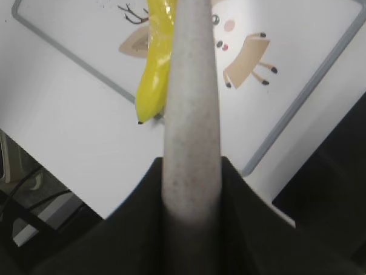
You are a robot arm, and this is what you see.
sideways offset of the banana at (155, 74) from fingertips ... left: 1.4 in
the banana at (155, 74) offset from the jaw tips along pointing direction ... 8.0 in
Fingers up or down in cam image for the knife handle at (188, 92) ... up
